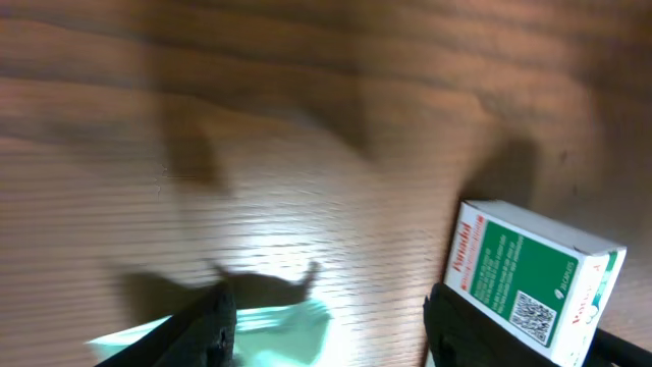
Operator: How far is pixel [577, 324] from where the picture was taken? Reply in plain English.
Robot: Close to 0.111 meters.
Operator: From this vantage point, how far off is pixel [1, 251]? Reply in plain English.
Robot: That's 0.114 meters.
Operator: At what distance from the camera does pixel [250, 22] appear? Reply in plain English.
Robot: It's 0.111 meters away.
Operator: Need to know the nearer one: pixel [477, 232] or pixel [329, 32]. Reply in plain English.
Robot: Pixel [329, 32] is closer to the camera.
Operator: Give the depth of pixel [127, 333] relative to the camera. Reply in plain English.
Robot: About 0.120 meters from the camera.
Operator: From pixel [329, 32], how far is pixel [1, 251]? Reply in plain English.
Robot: The distance is about 0.137 meters.
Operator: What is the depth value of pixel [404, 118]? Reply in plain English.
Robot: Looks like 0.132 meters.
